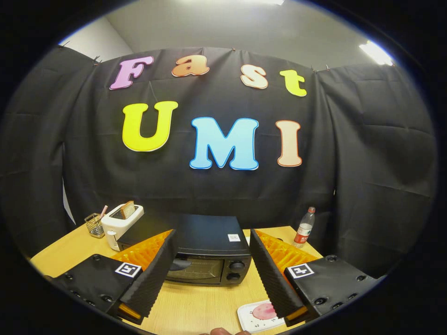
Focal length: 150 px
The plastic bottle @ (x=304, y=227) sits 0.513 m from the camera.
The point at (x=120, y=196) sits 0.692 m from the camera.
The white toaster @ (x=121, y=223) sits 0.383 m from the camera.
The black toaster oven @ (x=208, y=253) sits 0.273 m from the camera.
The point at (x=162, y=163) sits 0.715 m from the camera.
